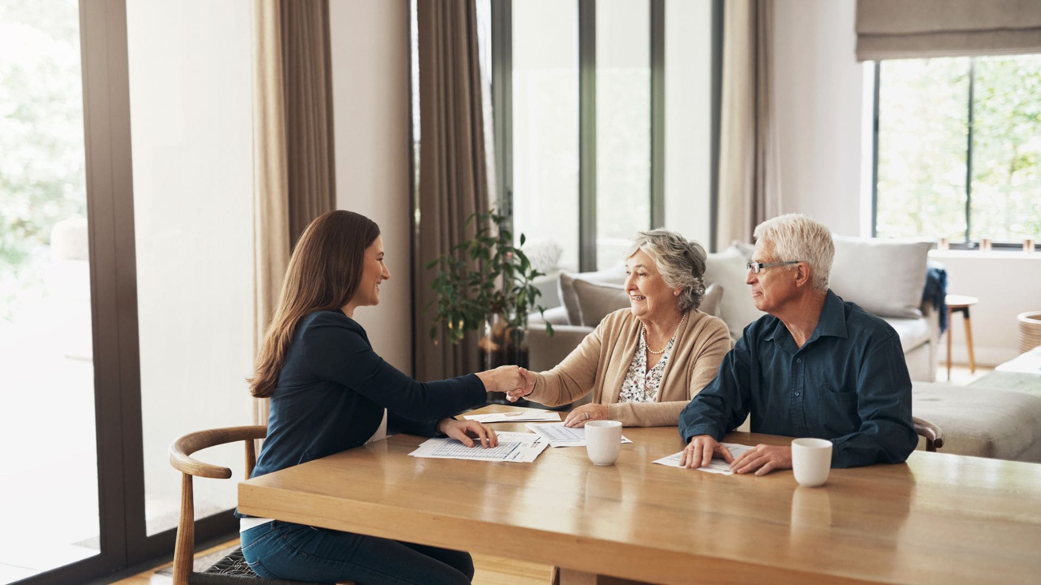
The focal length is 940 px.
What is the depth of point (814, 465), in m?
1.637
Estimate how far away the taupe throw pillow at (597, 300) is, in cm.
446.1
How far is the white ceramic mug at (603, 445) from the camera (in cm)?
178.7
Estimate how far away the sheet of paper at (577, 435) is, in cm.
207.6
